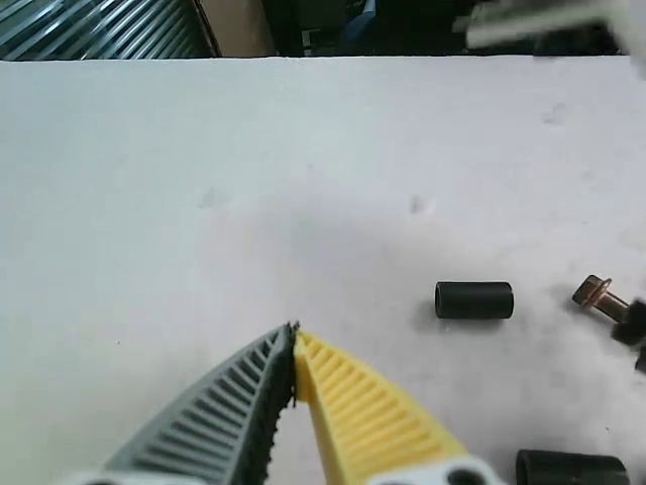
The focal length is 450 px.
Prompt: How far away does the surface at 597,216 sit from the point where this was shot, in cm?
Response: about 27.2 cm

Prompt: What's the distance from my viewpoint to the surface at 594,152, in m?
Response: about 0.307 m

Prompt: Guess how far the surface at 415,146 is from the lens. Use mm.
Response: about 336 mm

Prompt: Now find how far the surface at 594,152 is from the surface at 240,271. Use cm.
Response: about 24.7 cm

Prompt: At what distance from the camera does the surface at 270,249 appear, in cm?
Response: about 28.8 cm

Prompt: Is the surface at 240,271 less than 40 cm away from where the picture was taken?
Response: yes

